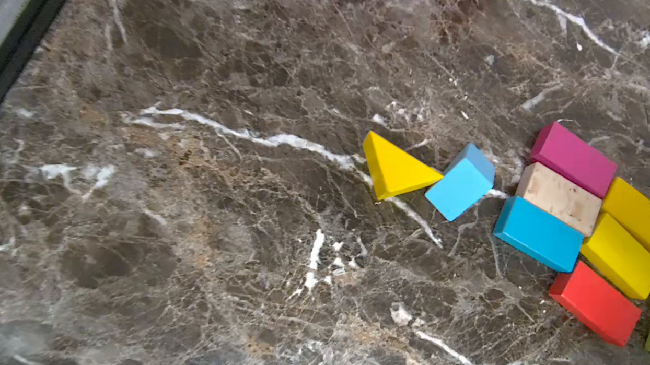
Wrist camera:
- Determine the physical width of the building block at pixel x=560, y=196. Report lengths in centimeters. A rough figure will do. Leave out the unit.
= 3
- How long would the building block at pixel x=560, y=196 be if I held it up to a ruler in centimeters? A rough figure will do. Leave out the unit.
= 7
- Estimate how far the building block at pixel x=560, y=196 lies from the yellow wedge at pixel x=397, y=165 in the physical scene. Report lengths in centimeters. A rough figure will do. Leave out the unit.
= 13
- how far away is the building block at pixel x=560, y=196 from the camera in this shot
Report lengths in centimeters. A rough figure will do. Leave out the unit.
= 26
